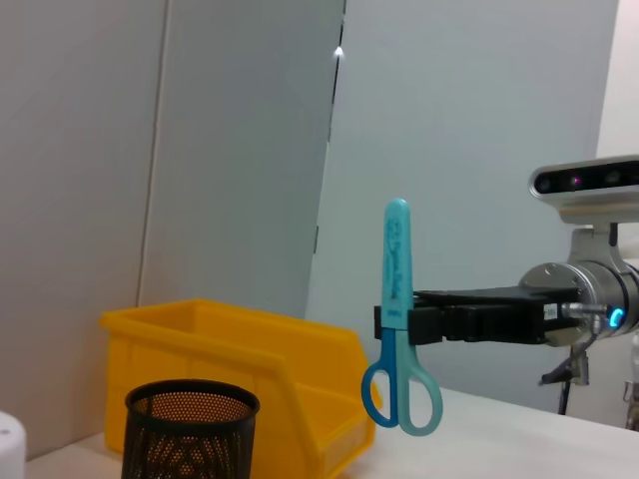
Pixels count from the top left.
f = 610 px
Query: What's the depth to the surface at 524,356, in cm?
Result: 91.6
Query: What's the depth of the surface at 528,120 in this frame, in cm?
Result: 89.1
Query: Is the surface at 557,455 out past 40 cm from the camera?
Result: Yes
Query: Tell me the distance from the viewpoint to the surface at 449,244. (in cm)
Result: 92.6
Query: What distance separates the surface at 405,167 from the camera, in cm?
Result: 93.5
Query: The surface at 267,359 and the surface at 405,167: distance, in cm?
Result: 55.2
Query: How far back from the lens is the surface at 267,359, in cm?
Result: 45.3
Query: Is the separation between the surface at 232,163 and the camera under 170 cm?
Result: Yes
